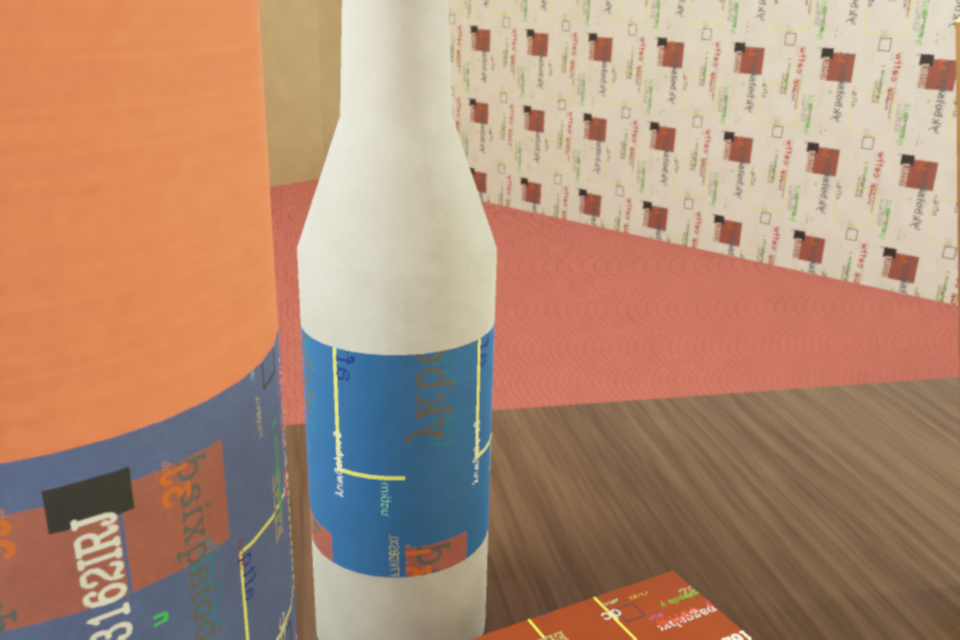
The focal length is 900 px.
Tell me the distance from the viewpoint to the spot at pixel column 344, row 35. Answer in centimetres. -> 24.4 cm.
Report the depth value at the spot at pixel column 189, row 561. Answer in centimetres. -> 13.5 cm.
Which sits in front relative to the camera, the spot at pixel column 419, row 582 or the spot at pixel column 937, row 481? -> The spot at pixel column 419, row 582.
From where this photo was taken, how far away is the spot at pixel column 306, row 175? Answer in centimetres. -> 405.6 cm.
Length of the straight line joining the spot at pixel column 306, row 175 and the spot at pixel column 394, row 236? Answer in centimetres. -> 393.9 cm.
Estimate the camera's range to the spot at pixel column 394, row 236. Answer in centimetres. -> 24.4 cm.
